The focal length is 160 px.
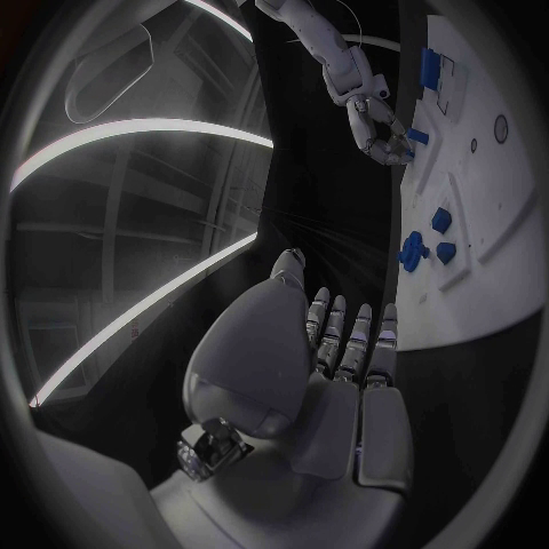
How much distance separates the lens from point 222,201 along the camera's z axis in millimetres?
2058

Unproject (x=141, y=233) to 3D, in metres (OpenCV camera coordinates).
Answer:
(-1.604, -0.396, 1.420)

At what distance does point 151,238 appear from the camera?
5.038ft

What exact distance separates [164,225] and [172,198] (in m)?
0.291

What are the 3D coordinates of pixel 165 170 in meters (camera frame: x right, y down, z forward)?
(-1.353, -1.016, 1.456)

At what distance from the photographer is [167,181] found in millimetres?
1515

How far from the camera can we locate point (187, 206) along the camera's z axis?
1793 mm

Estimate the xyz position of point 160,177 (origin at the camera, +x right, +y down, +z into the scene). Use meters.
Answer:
(-1.394, -0.940, 1.438)

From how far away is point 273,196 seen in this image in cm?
142.9

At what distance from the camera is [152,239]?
61.50 inches

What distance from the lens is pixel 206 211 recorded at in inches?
79.32

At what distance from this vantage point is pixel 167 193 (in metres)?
1.552

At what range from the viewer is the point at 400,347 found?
0.547ft

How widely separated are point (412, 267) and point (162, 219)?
2.205 metres
